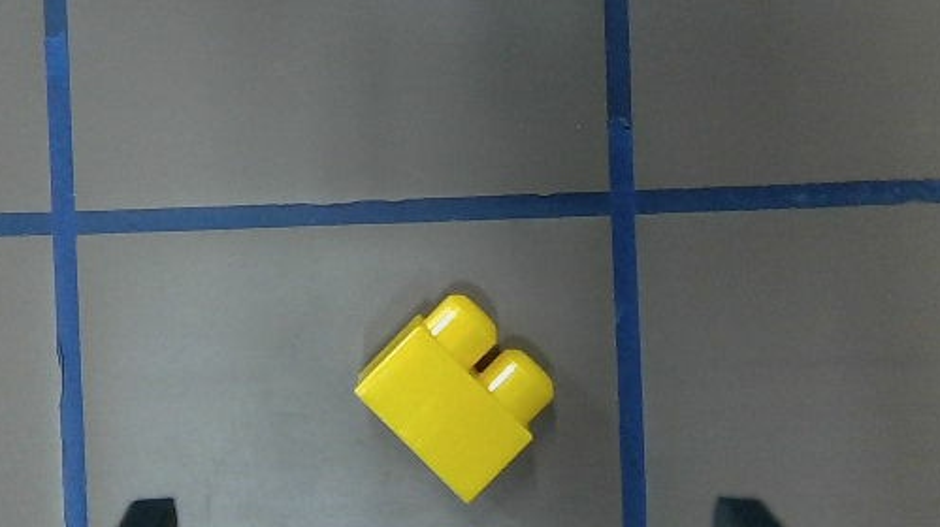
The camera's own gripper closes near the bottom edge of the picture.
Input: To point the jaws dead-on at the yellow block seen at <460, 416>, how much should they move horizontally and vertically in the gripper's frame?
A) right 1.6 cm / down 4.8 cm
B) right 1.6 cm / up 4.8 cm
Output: A
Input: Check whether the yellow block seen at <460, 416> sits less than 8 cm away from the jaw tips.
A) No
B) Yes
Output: A
